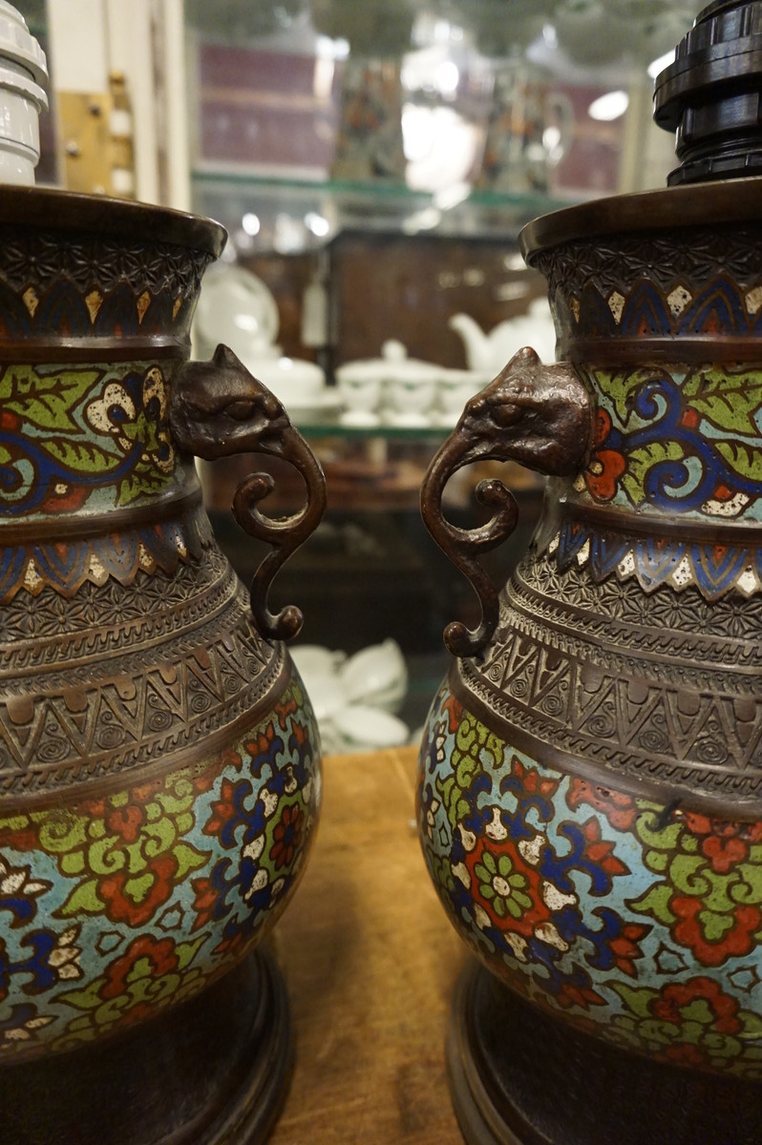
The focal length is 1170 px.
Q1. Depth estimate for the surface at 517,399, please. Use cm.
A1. ~29.0 centimetres

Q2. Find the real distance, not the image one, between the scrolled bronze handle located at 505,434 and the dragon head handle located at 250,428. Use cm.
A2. ~6.6 centimetres

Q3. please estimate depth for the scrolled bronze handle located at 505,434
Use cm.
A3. ~29.6 centimetres

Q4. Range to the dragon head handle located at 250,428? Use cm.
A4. ~30.2 centimetres

